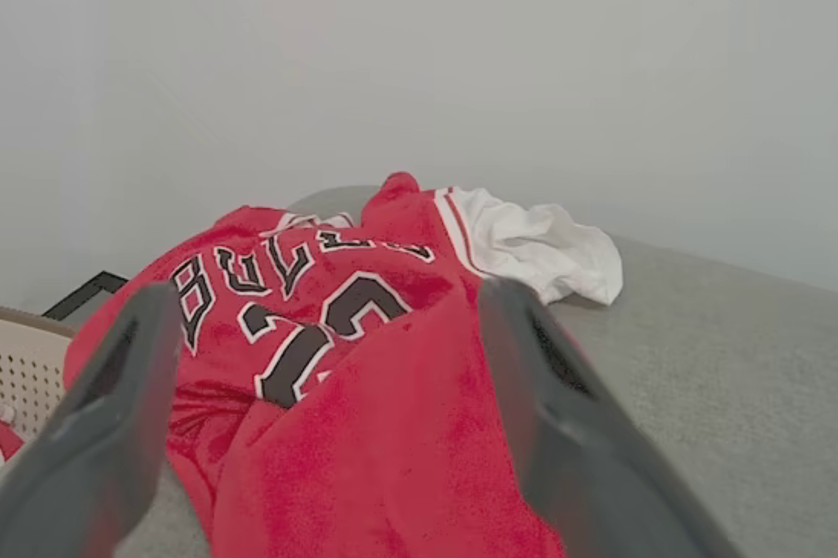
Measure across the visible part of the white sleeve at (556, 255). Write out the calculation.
Physical span ≈ 12.0 cm
Edge pixels: (438, 203), (622, 285)
Span in the image = sqrt((622 - 438)^2 + (285 - 203)^2) = 201 px
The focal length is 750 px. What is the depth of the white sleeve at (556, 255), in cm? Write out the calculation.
Distance = focal length * physical span / span in the image = 750 * 12.0 / 201 = 44.8 cm
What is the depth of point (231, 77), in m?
0.778
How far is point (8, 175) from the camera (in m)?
0.840
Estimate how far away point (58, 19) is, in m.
0.841
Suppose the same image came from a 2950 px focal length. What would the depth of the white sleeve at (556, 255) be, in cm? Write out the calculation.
Distance = focal length * physical span / span in the image = 2950 * 12.0 / 201 = 176.1 cm
